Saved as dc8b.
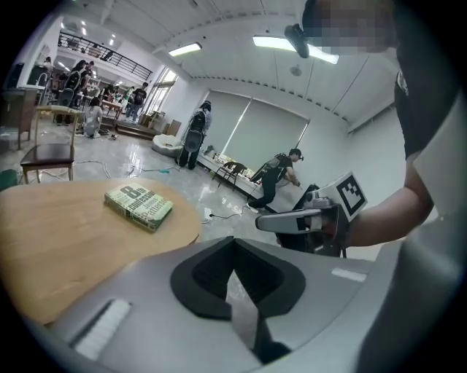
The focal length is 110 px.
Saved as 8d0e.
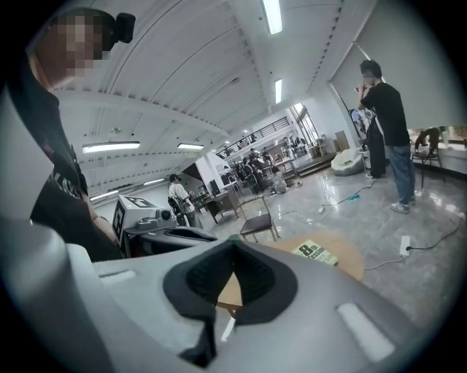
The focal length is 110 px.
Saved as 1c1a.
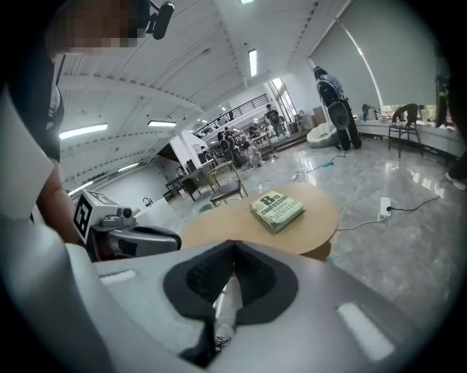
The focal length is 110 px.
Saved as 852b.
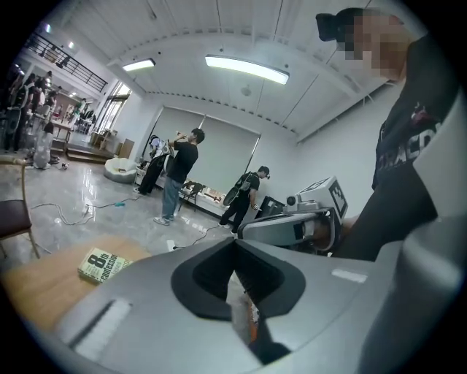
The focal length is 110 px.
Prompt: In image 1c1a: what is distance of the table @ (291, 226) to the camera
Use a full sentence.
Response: The camera sees the table @ (291, 226) at a depth of 0.40 m.

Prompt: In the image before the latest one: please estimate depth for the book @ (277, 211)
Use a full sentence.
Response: Looking through the camera, the book @ (277, 211) is about 0.47 m away.

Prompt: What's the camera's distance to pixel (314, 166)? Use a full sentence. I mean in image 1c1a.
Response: Pixel (314, 166) appears at a camera distance of 1.61 m.

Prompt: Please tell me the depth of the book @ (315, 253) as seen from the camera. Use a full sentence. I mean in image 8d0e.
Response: The book @ (315, 253) has a depth from the camera of 0.47 m.

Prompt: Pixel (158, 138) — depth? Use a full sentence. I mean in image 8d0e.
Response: The estimated depth of pixel (158, 138) from the camera is 2.41 m.

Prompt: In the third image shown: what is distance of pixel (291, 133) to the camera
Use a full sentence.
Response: Seen from the camera, pixel (291, 133) lies at a depth of 4.10 m.

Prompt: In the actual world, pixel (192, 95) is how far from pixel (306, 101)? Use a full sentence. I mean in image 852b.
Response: As the crow flies, pixel (192, 95) to pixel (306, 101) is 3.01 m.

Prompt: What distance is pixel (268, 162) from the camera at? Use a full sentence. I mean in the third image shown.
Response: The distance from the camera to pixel (268, 162) is 3.06 m.

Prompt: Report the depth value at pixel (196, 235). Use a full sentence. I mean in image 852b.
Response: Pixel (196, 235) appears at a camera distance of 1.69 m.

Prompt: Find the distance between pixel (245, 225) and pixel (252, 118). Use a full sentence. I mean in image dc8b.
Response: The Euclidean distance from pixel (245, 225) to pixel (252, 118) measures 2.77 m.

